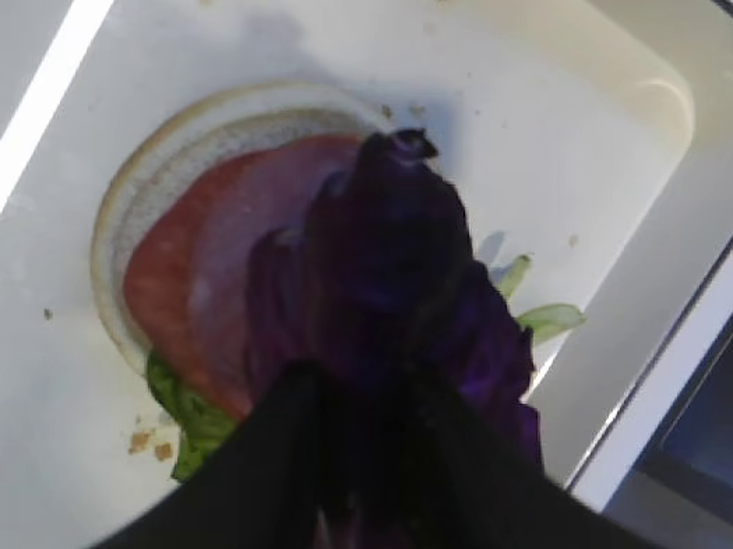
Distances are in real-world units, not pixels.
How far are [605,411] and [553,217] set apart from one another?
0.055 m

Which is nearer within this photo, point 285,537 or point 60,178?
point 285,537

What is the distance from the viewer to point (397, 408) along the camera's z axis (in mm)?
109

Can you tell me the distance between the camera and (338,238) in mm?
107

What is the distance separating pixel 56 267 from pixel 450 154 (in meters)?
0.103

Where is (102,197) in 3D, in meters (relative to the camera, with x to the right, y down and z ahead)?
(-0.063, -0.018, 0.164)

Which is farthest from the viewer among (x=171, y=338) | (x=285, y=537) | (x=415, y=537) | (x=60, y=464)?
(x=60, y=464)

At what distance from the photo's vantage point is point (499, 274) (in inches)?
7.58

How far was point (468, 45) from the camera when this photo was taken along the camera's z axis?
0.566 feet

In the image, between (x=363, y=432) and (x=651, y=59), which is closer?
(x=363, y=432)

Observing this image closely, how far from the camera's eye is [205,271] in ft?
0.472

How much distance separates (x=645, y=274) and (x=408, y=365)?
11.0 cm

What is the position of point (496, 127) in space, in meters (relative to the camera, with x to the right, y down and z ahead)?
(0.034, -0.039, 0.180)

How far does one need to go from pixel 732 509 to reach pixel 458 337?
1.278 ft

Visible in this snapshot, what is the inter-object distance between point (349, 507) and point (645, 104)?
14.0 cm

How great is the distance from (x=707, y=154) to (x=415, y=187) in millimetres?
121

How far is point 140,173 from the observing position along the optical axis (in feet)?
0.496

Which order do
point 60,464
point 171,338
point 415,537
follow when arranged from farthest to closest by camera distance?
1. point 60,464
2. point 171,338
3. point 415,537

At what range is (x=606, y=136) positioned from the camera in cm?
18.8

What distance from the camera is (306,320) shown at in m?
0.111

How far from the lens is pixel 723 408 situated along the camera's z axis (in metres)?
0.478

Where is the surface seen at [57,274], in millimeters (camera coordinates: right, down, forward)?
(-75, 0, 167)

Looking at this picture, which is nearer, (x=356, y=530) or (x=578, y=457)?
(x=356, y=530)
